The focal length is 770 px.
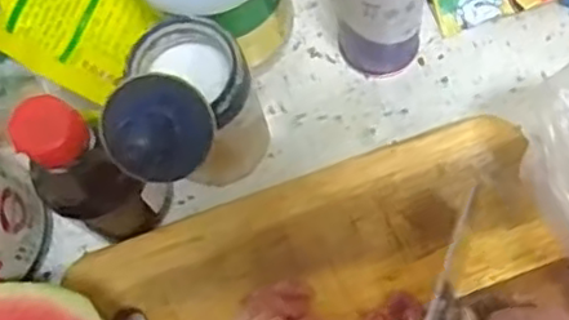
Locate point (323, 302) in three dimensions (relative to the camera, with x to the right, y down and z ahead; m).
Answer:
(0.023, 0.083, 0.454)

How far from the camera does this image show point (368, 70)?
1.686 ft

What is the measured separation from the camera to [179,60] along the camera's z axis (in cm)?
44.6

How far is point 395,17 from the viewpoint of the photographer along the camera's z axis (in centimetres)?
44.4

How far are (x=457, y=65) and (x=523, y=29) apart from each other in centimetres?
5.6

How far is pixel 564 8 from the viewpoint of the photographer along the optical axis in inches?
20.64

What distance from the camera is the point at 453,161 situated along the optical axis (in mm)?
475

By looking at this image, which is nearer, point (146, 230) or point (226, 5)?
point (226, 5)

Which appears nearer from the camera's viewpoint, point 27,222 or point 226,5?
point 226,5

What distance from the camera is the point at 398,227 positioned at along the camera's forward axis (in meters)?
0.465

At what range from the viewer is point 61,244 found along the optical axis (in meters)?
0.519

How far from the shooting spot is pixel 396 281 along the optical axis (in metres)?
0.457

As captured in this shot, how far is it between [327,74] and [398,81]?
4.9 centimetres

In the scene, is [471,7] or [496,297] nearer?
[496,297]

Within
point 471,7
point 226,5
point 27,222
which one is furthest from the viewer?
point 471,7

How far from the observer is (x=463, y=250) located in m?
0.459

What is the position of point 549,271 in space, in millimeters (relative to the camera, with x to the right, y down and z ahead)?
(159, 67, 452)

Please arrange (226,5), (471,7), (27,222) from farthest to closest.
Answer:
(471,7) → (27,222) → (226,5)

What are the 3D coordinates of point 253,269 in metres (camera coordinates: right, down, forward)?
(-0.017, 0.064, 0.461)

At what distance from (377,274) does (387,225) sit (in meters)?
0.030

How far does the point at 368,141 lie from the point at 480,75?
0.092 metres

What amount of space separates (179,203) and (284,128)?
82 millimetres

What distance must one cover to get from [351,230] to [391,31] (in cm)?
12.3
